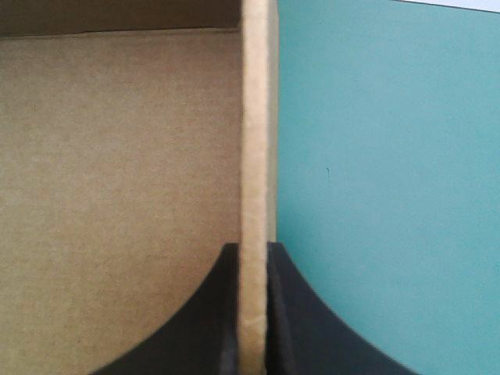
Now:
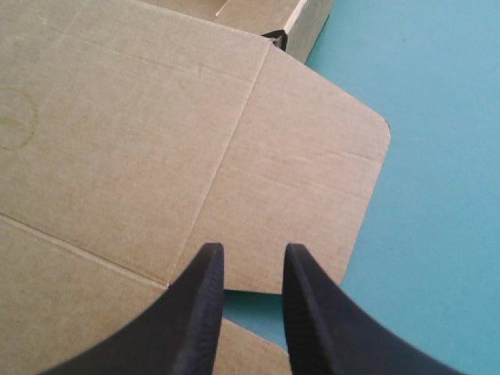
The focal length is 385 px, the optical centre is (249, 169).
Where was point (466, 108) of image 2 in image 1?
[397, 267]
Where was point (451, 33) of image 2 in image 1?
[387, 154]
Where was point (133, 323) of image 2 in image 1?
on the gripper
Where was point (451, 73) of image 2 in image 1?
[382, 218]
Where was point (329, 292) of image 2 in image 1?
on the gripper
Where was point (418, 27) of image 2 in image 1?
[349, 151]
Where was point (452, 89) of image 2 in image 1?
[383, 241]
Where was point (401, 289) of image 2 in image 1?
out of view
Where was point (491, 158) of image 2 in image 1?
[419, 336]
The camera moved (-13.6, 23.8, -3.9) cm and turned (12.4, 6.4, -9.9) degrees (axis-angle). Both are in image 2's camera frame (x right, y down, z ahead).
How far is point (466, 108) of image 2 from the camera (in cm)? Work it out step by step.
Same point in image 1: (397, 267)
Lens distortion: small
Without the rotation = (397, 267) rotated by (-12.4, -6.4, 9.9) degrees = (333, 379)
Parallax in y = 379 - 108 = 271 px
Pixels from centre = 379 - 169 = 210 px
Depth = (focal length * move down - pixels from centre * move ahead) / parallax = (385 * 23.8 - 210 * (-3.9)) / 271 = (9163 - (-819)) / 271 = 9982 / 271 = 36.8 cm
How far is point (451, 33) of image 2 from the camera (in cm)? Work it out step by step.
Same point in image 1: (387, 154)
Lens distortion: small
Without the rotation = (387, 154) rotated by (-12.4, -6.4, 9.9) degrees = (336, 257)
Parallax in y = 257 - 33 = 224 px
Pixels from centre = 257 - 169 = 88 px
Depth = (focal length * move down - pixels from centre * move ahead) / parallax = (385 * 23.8 - 88 * (-3.9)) / 224 = (9163 - (-343.2)) / 224 = 9506.2 / 224 = 42.4 cm
